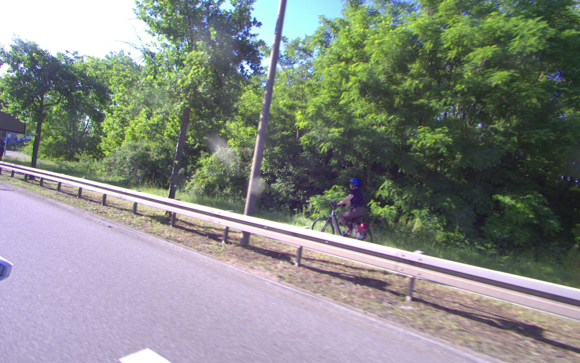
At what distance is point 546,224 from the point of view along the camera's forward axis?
399 inches

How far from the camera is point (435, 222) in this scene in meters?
9.39

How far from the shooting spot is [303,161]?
13007 millimetres

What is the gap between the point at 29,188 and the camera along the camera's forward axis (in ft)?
41.9

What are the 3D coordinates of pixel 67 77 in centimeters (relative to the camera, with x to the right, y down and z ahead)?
(-1138, -550, 1517)

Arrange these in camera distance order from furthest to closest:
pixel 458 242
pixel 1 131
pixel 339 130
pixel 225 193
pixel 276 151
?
pixel 1 131, pixel 225 193, pixel 276 151, pixel 458 242, pixel 339 130

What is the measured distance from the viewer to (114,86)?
10.6 m

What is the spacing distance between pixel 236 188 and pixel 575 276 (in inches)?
474

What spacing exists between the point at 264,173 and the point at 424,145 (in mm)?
7529

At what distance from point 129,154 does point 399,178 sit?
16.6 meters

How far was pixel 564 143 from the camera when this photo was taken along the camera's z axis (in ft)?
27.3

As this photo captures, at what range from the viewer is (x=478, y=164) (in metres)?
9.25

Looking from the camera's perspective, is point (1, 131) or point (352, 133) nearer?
point (352, 133)

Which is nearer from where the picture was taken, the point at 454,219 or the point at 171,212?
the point at 171,212

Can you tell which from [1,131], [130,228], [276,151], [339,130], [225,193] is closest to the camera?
[130,228]

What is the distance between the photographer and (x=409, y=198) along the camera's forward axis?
10.8 meters

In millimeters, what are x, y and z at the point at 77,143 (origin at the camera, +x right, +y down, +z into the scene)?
(-30383, -6323, 42401)

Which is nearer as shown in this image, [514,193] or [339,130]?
[339,130]

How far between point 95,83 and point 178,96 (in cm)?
1121

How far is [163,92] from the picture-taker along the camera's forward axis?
733 centimetres

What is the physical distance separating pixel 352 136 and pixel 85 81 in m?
14.7

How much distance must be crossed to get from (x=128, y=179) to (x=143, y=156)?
1.96 m

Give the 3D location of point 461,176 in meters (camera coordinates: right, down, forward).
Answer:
(6.32, -0.46, 11.05)
